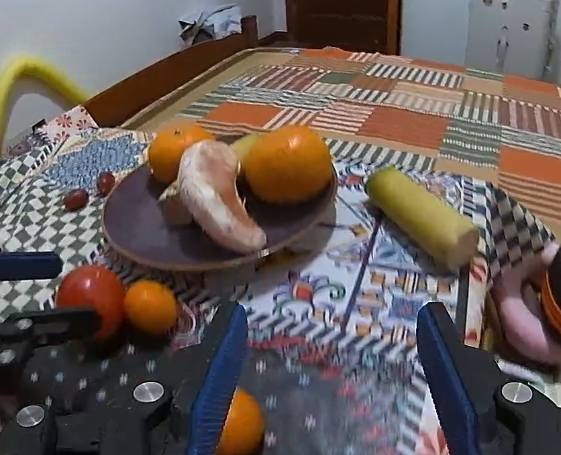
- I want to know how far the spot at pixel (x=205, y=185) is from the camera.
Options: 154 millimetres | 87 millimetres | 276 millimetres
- 276 millimetres
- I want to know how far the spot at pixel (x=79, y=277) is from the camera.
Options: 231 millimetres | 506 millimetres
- 231 millimetres
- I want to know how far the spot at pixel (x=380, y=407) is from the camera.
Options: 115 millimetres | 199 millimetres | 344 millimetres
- 199 millimetres
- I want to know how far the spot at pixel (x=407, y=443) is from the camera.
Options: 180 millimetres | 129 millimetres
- 180 millimetres
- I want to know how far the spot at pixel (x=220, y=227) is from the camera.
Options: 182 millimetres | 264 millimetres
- 264 millimetres
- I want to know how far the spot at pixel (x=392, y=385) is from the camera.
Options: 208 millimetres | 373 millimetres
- 208 millimetres
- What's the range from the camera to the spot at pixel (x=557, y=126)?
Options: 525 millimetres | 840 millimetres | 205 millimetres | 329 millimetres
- 840 millimetres
